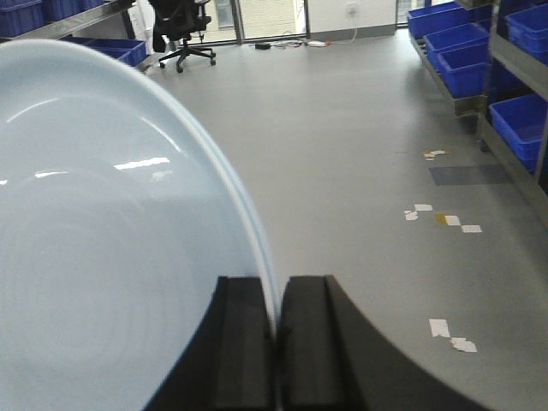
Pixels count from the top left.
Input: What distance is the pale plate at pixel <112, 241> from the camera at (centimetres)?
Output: 15 cm
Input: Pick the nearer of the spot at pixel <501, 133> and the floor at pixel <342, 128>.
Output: the spot at pixel <501, 133>
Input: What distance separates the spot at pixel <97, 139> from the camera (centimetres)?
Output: 15 cm
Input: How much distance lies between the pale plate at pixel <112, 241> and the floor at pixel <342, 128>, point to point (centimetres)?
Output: 255 cm
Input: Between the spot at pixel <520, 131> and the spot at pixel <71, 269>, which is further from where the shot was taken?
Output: the spot at pixel <520, 131>
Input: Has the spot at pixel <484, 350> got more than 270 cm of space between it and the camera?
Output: no
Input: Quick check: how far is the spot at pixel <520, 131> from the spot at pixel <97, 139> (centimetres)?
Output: 213 cm
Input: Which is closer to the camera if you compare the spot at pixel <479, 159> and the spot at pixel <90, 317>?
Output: the spot at pixel <90, 317>
